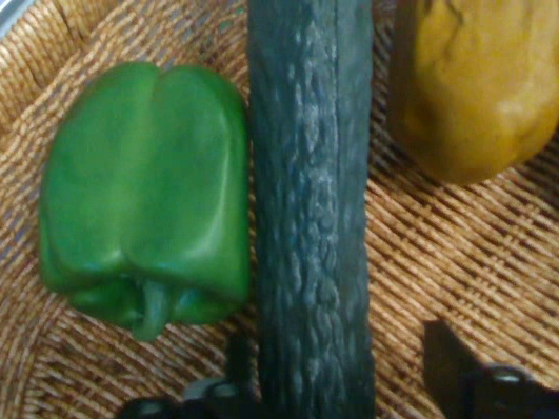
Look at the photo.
[request] Can the hand, opened 3.9 centimeters, get around the green bell pepper? Yes or no?
[reply] No
[request] The green bell pepper — how long is it, in centimetres? Tell me briefly.
[reply] End to end, the green bell pepper spans about 9.1 centimeters.
[request] What's the distance to the green bell pepper from the camera position, in centimetres? Tell me briefly.
[reply] Relative to the camera, the green bell pepper sits at a depth of 18.7 centimeters.
